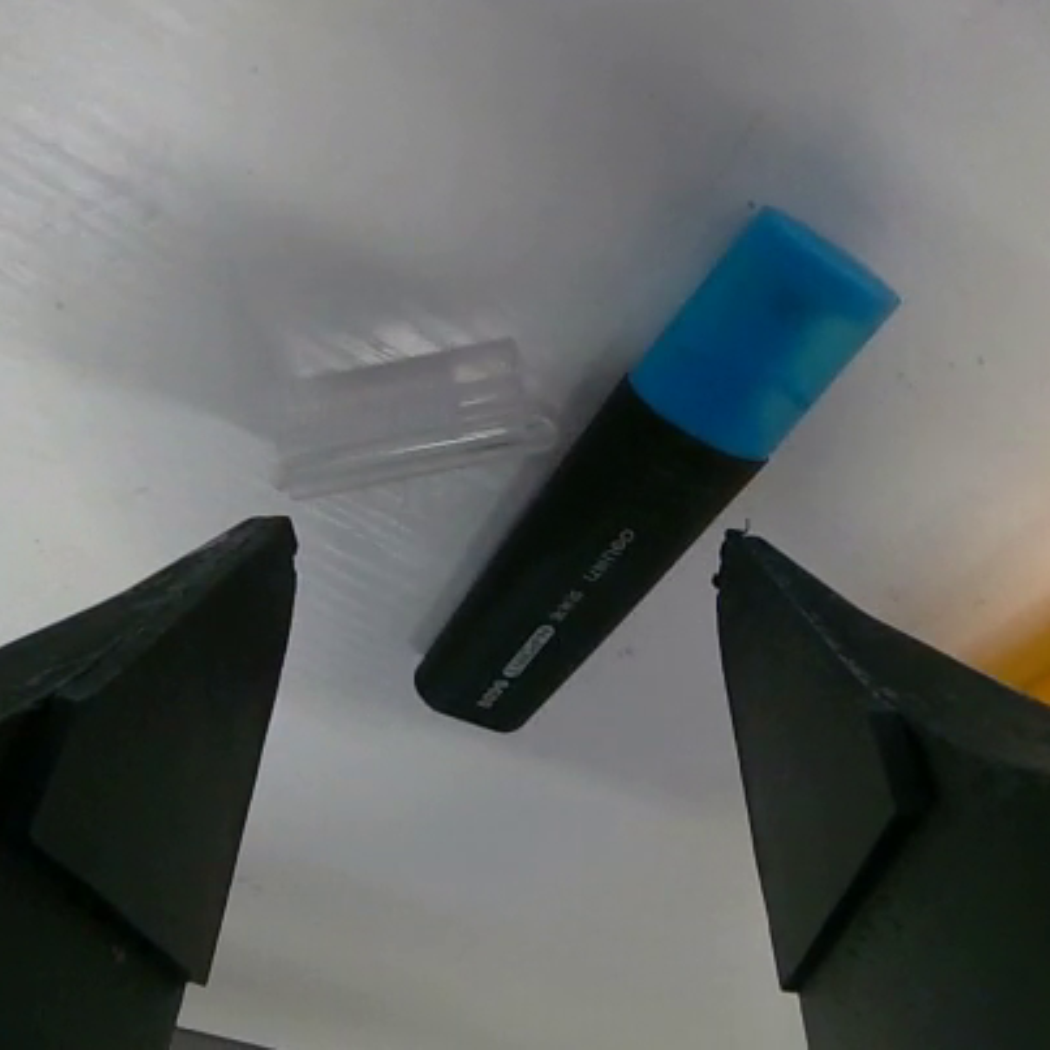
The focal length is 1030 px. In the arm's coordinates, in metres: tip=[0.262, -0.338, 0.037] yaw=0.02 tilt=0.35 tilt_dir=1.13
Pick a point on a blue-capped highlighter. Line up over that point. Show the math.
Blue-capped highlighter: pixel (785, 308)
Going straight down, the gripper lands at: (480, 459)
Error right in the picture ≈ 0.044 m
Error up in the picture ≈ 0.031 m
Picture right, in the arm's axes = (cos(yaw), sin(yaw)) = (cos(0.02), sin(0.02)) = (1.000, 0.020)
Picture up, in the arm's axes = (-sin(yaw), cos(yaw)) = (-0.020, 1.000)
Move = error right × picture right + error up × picture up = 0.044 × (1.000, 0.020) + 0.031 × (-0.020, 1.000) = (0.043, 0.032) m
New position = tip + move = (0.262, -0.338) + (0.043, 0.032) = (0.305, -0.306) m
Distance to move = √(0.043² + 0.032²) = 0.054 m
Lined up to begin with (within 0.02 m)? 0.054 ≥ 0.02, so no
